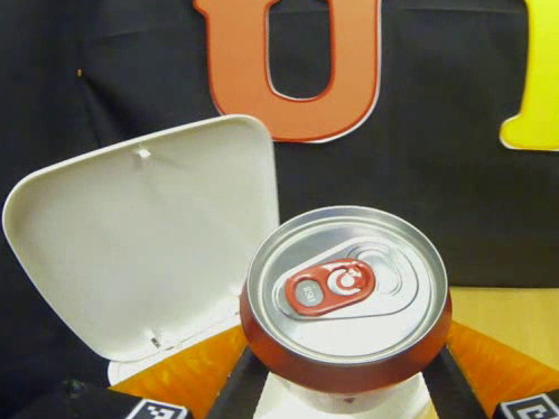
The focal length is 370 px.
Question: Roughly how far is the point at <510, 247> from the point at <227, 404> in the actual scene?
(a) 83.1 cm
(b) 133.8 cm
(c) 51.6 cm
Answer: (c)

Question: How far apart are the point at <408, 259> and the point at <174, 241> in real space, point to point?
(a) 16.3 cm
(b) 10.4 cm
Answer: (a)

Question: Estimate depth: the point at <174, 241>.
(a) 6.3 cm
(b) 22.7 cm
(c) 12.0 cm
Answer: (b)

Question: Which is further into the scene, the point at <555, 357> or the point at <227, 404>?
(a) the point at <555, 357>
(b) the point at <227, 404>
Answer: (a)

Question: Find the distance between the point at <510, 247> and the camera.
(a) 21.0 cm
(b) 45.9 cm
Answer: (b)

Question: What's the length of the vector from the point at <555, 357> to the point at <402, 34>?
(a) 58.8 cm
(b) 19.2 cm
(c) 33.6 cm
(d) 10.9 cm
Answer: (a)

